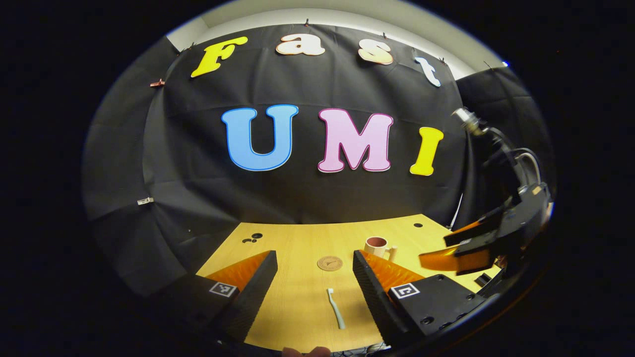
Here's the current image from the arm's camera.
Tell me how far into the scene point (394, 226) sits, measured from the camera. roughly 75.9 cm
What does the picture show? A fisheye view of a wooden table with a mug, a round brown coaster and a toothbrush, with gripper jaws in front and colourful letters reading "Fast UMI" on a black backdrop.
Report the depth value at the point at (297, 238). roughly 66.5 cm
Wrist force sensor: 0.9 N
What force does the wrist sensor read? The wrist force sensor reads 0.9 N.
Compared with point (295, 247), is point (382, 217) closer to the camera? no
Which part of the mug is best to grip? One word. Handle
